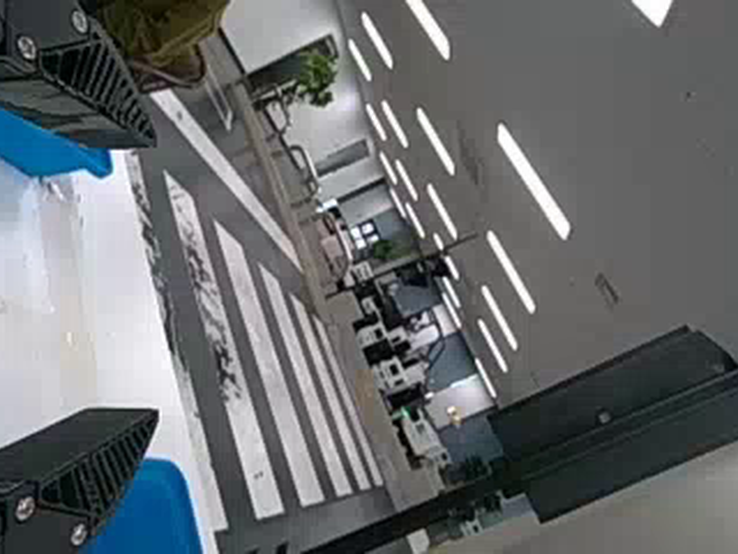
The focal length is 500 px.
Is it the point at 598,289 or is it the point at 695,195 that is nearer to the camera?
the point at 695,195

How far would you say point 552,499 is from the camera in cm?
153.2

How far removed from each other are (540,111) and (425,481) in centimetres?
499.7

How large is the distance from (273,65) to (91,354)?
7.852 metres

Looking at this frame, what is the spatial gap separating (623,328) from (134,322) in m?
4.514

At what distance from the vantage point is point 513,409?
164.7 centimetres

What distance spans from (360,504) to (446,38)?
4735mm

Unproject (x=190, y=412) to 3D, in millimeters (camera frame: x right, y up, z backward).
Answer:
(-813, -613, -2222)

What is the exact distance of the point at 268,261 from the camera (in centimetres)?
527.9

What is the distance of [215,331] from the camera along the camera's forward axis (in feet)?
9.513

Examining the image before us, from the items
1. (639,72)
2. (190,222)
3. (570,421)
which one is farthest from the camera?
(190,222)

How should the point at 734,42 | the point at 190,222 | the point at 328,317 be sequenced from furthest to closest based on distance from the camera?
the point at 328,317, the point at 190,222, the point at 734,42

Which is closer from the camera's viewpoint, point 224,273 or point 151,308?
point 151,308

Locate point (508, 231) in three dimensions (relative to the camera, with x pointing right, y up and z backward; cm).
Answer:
(171.9, 56.2, -635.3)

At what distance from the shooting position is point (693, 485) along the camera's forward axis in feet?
6.619

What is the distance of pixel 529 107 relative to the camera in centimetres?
419.9

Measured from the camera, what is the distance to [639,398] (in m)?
1.538

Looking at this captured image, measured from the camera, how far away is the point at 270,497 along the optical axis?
2.681 metres

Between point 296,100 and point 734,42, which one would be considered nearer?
point 734,42

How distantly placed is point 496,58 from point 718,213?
241.8cm

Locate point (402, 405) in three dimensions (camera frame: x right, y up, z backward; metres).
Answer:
(0.609, -2.408, -9.498)

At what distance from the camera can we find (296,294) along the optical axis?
6.103 m

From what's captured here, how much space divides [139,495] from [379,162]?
7861mm
